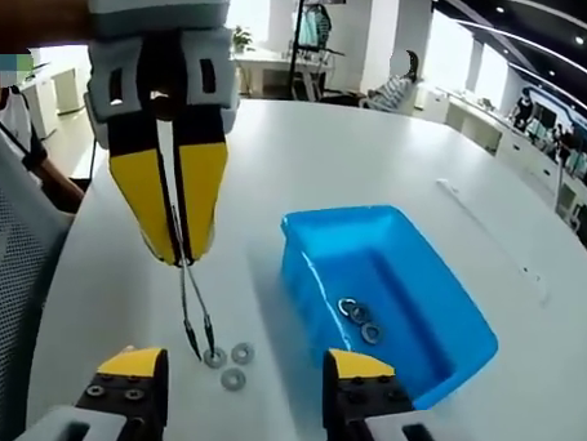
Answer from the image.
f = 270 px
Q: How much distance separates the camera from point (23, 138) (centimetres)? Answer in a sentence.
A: In this image, the depth of point (23, 138) is roughly 44.6 centimetres.
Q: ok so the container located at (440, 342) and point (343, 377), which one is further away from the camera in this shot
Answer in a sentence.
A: As for the container located at (440, 342) and point (343, 377), the farther away is the container located at (440, 342).
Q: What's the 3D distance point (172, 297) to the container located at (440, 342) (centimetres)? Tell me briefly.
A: Point (172, 297) and the container located at (440, 342) are 22.7 centimetres apart.
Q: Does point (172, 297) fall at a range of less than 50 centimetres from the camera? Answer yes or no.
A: Yes
